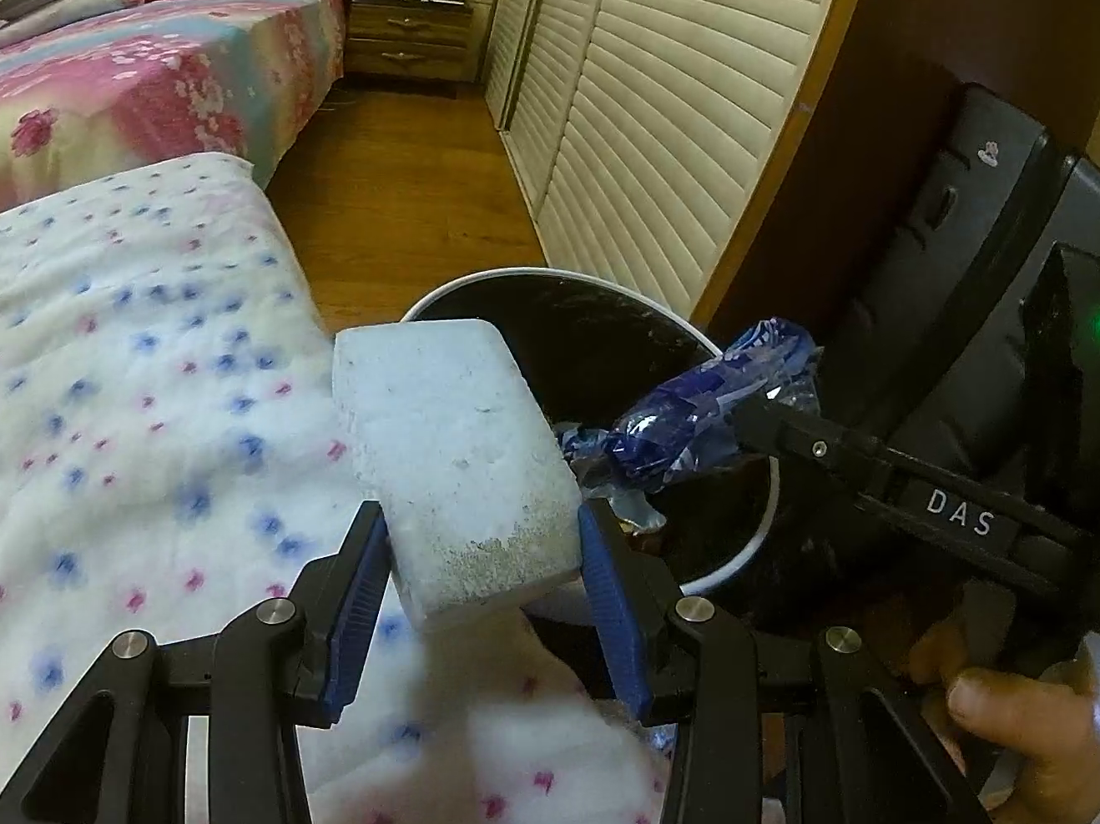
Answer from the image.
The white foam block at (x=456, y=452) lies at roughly 0.118 meters from the camera.
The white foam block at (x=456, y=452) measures 0.047 meters across.
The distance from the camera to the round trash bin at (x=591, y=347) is 0.316 meters.
